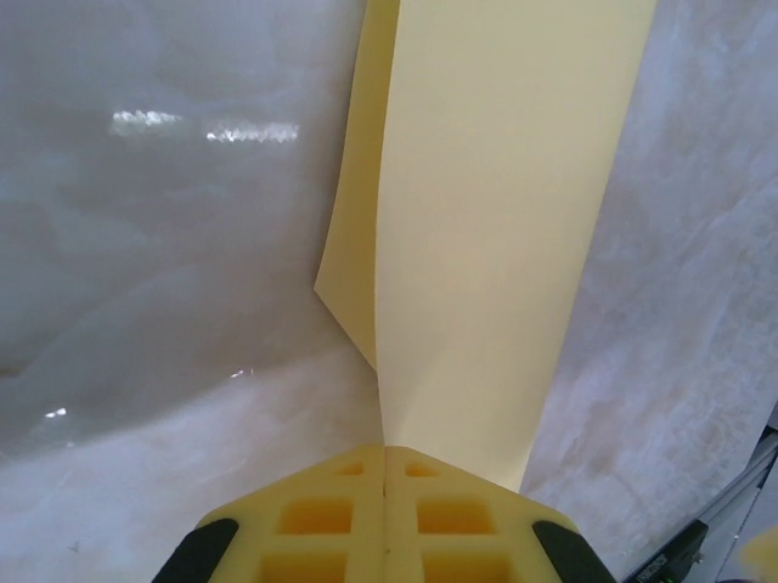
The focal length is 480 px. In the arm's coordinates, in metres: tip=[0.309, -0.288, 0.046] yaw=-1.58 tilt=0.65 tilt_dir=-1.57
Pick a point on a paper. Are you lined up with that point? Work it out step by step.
Paper: at (486, 219)
Spot straight below the gripper: (308, 393)
Error right in the image ≈ 0.053 m
Error up in the image ≈ 0.035 m
Image right, in the arm's axes = (cos(yaw), sin(yaw)) = (cos(-1.58), sin(-1.58)) = (-0.009, -1.000)
Image up, in the arm's axes = (-sin(yaw), cos(yaw)) = (1.000, -0.009)
Move = error right × image right + error up × image up = 0.053 × (-0.009, -1.000) + 0.035 × (1.000, -0.009) = (0.035, -0.053) m
Goal = tip + move = (0.309, -0.288) + (0.035, -0.053) = (0.344, -0.341) m
Distance to move = √(0.035² + (-0.053)²) = 0.064 m
Lined up (within 0.02 m)? 0.064 ≥ 0.02, so no
